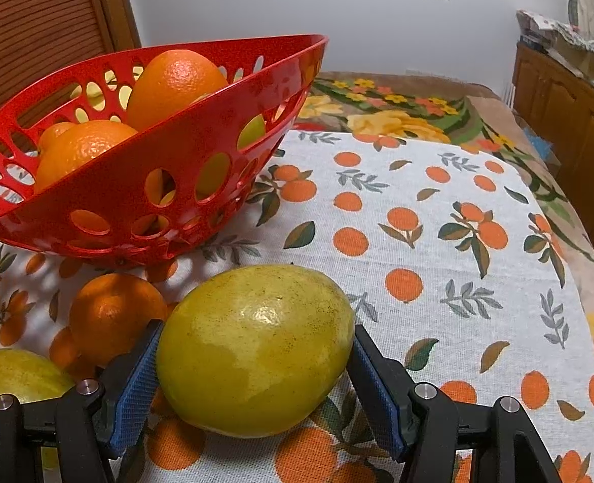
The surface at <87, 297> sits 105 millimeters from the camera.
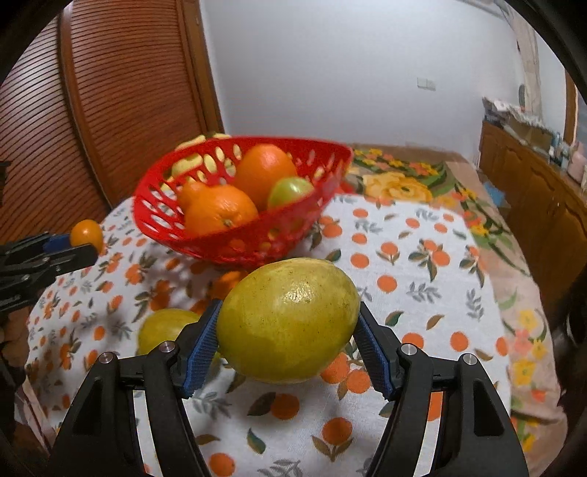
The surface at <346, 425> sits 118 millimeters from the camera.
